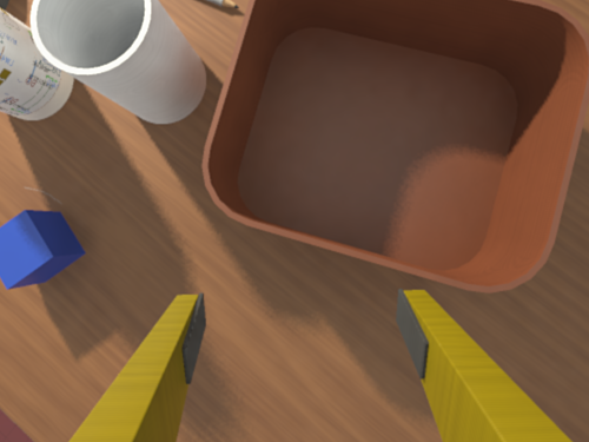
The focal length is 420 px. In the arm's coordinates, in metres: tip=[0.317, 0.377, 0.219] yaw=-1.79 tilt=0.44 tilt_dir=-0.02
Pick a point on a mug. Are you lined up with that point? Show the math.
Mug: at (105, 25)
Where the gripper would land: (313, 264)
Error right in the picture ≈ -0.130 m
Error up in the picture ≈ 0.160 m
Picture right, in the arm's axes = (cos(yaw), sin(yaw)) = (cos(-1.79), sin(-1.79)) = (-0.217, -0.976)
Picture up, in the arm's axes = (-sin(yaw), cos(yaw)) = (0.976, -0.217)
Move = error right × picture right + error up × picture up = -0.130 × (-0.217, -0.976) + 0.160 × (0.976, -0.217) = (0.184, 0.092) m
New position = tip + move = (0.317, 0.377) + (0.184, 0.092) = (0.501, 0.469) m
Length of the move = √(0.184² + 0.092²) = 0.206 m
Lined up (within 0.02 m)? 0.206 ≥ 0.02, so no
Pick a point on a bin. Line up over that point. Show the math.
Bin: at (402, 120)
Where the gripper would land: (313, 264)
Error right in the picture ≈ 0.065 m
Error up in the picture ≈ 0.099 m
Picture right, in the arm's axes = (cos(yaw), sin(yaw)) = (cos(-1.79), sin(-1.79)) = (-0.217, -0.976)
Picture up, in the arm's axes = (-sin(yaw), cos(yaw)) = (0.976, -0.217)
Move = error right × picture right + error up × picture up = 0.065 × (-0.217, -0.976) + 0.099 × (0.976, -0.217) = (0.083, -0.085) m
New position = tip + move = (0.317, 0.377) + (0.083, -0.085) = (0.400, 0.292) m
Length of the move = √(0.083² + (-0.085)²) = 0.119 m
Lined up before the move (within 0.02 m)? 0.119 ≥ 0.02, so no
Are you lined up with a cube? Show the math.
Cube: at (32, 248)
Where the gripper would land: (313, 264)
Error right in the picture ≈ -0.184 m
Error up in the picture ≈ 0.016 m
Picture right, in the arm's axes = (cos(yaw), sin(yaw)) = (cos(-1.79), sin(-1.79)) = (-0.217, -0.976)
Picture up, in the arm's axes = (-sin(yaw), cos(yaw)) = (0.976, -0.217)
Move = error right × picture right + error up × picture up = -0.184 × (-0.217, -0.976) + 0.016 × (0.976, -0.217) = (0.056, 0.176) m
New position = tip + move = (0.317, 0.377) + (0.056, 0.176) = (0.373, 0.553) m
Length of the move = √(0.056² + 0.176²) = 0.185 m
Lined up (within 0.02 m)? 0.185 ≥ 0.02, so no
